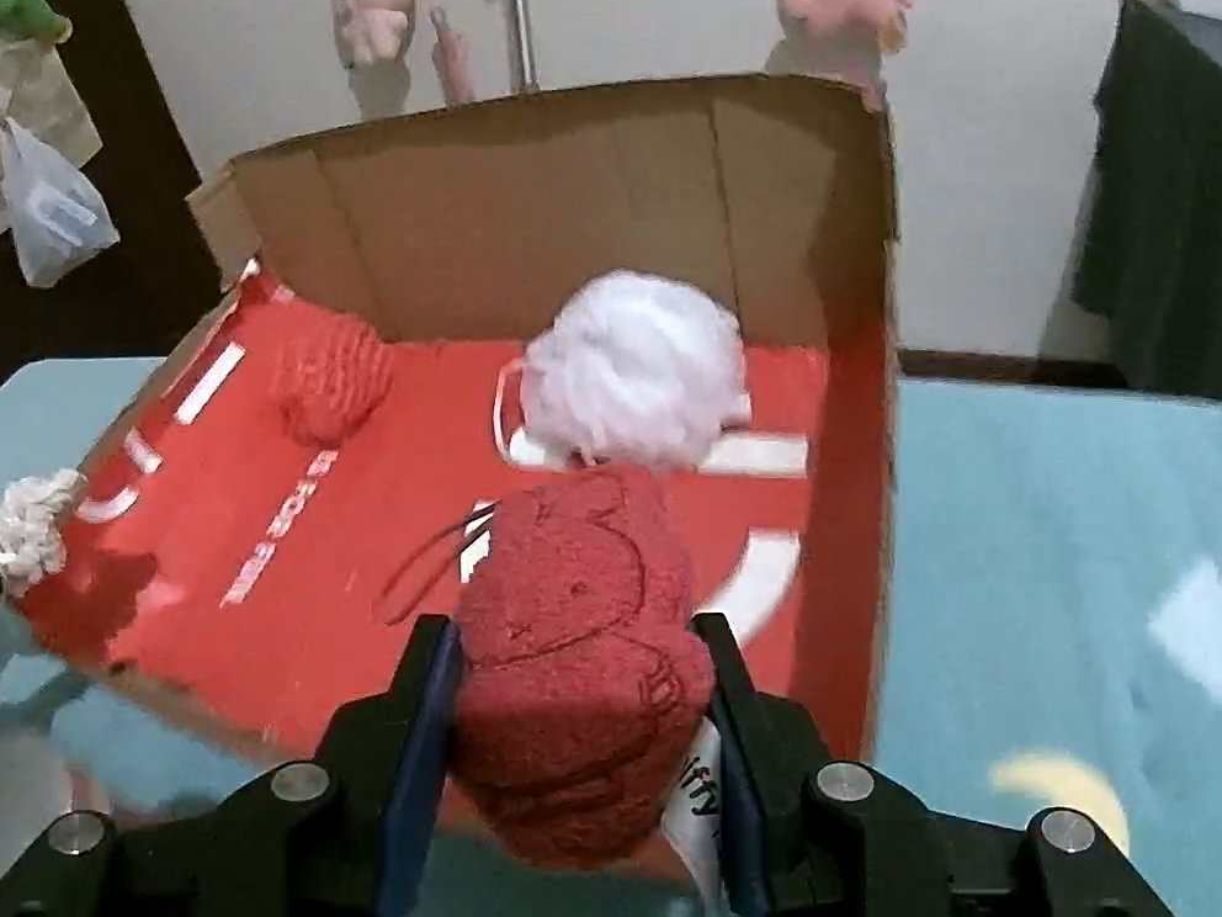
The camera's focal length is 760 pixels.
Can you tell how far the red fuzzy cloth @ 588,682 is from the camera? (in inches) 3.8 in
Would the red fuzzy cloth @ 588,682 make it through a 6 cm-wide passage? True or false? true
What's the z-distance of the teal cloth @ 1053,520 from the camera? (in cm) 25.7 cm
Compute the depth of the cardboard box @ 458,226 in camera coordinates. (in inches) 14.7 in
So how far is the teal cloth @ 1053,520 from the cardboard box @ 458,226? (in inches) 12.1 in
